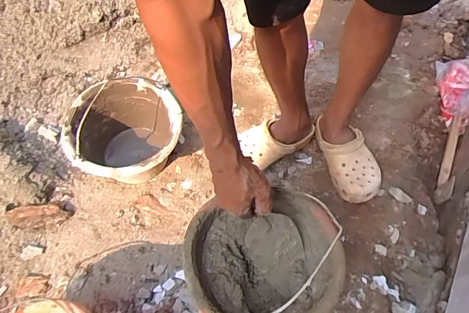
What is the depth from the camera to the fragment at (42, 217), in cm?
77.6
